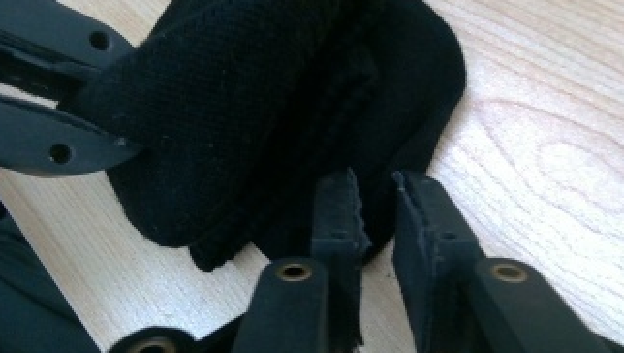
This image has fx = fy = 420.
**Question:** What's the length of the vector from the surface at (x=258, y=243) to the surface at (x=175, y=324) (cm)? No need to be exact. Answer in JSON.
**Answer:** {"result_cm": 4}

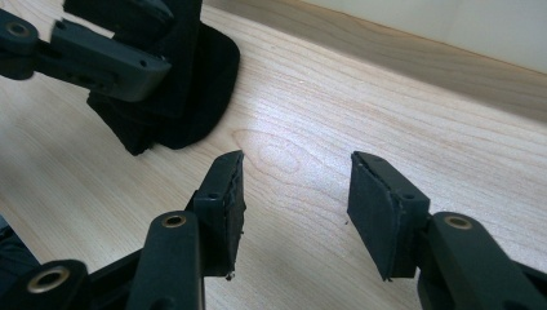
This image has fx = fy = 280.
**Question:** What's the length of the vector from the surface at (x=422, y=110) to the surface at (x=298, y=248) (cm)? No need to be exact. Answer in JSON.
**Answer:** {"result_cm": 9}

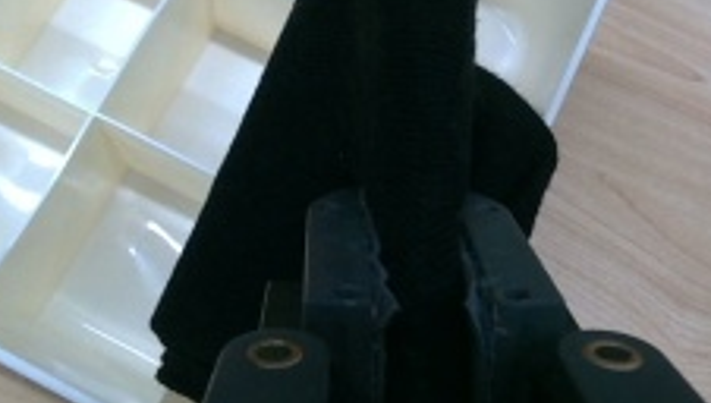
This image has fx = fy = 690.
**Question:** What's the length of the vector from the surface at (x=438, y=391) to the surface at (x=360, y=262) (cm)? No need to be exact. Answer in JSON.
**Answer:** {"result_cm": 2}

